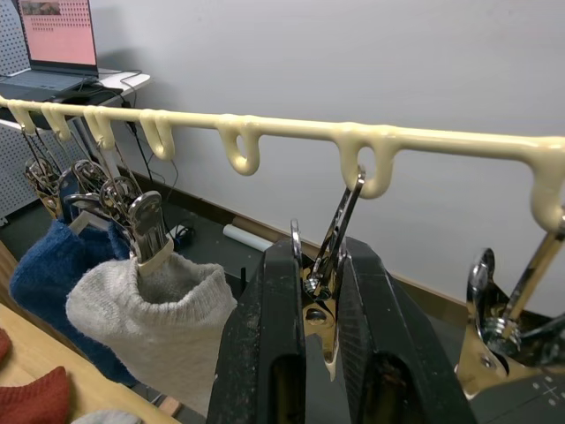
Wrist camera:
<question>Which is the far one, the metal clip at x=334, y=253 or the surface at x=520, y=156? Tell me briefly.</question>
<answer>The metal clip at x=334, y=253, by depth.</answer>
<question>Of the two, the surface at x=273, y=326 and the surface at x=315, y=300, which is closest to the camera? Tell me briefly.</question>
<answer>The surface at x=273, y=326 is closer to the camera.</answer>
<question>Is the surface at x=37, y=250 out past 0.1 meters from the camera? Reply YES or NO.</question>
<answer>YES.</answer>
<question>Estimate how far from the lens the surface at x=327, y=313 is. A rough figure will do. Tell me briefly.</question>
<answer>The camera is 0.10 meters from the surface at x=327, y=313.</answer>
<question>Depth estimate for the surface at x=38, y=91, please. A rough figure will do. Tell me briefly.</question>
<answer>Maybe 0.93 meters.</answer>
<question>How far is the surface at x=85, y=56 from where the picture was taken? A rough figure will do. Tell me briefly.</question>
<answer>Around 0.98 meters.</answer>
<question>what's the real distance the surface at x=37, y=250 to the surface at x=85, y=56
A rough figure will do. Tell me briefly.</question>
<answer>That's roughly 1.02 meters.</answer>
